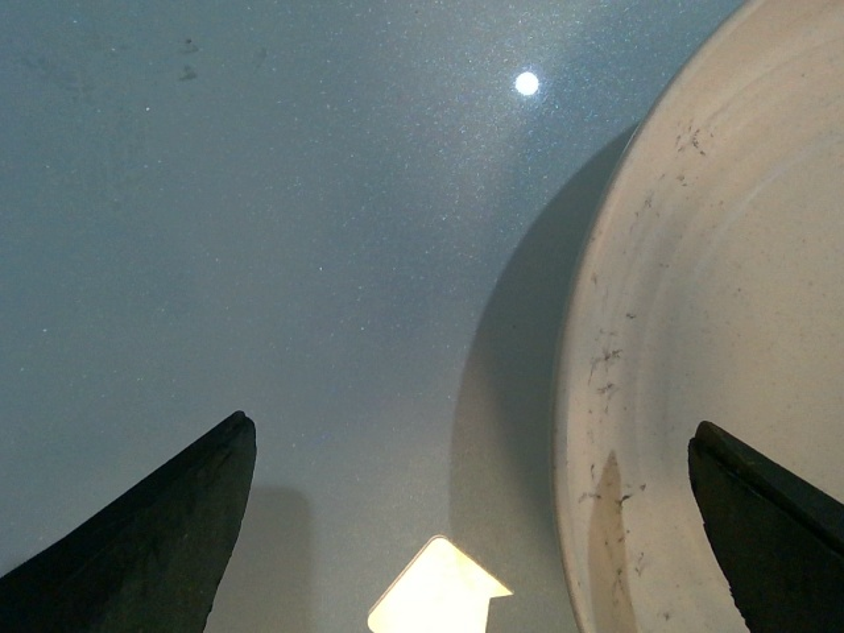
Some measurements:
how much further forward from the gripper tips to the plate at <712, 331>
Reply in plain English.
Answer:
It's 1.3 inches.
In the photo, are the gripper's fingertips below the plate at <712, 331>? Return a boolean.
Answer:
True.
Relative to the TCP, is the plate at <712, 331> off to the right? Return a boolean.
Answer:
True
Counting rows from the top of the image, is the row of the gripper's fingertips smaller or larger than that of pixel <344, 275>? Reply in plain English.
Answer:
The row number is larger for the gripper's fingertips.
